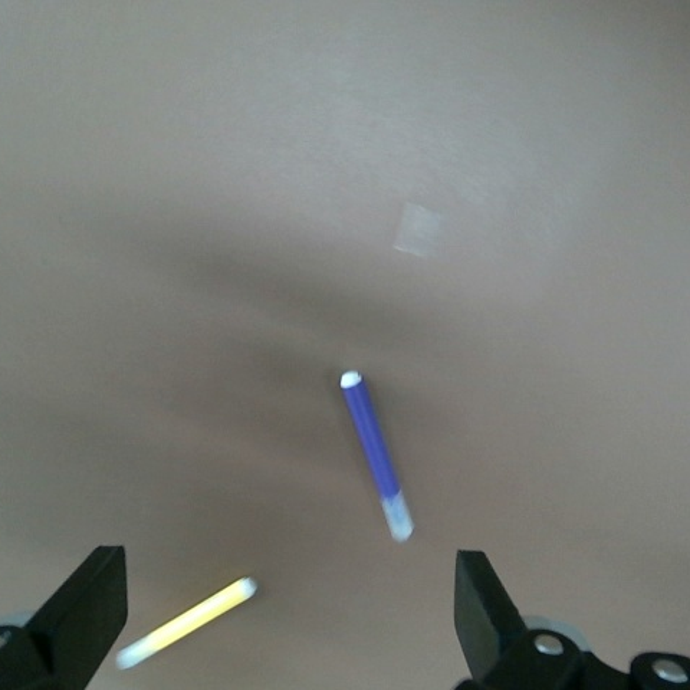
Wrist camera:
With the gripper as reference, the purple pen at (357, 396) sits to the right.
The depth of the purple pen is 387 mm.
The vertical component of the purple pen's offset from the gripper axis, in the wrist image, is 12 mm up.
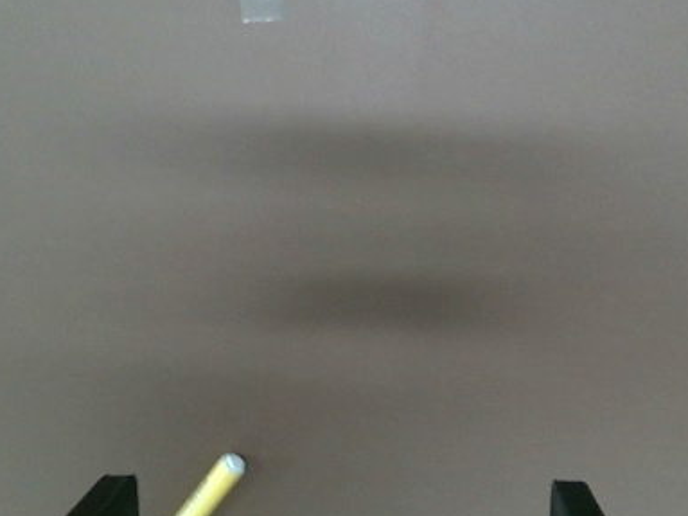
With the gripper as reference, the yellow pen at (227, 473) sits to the left.
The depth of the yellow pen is 464 mm.
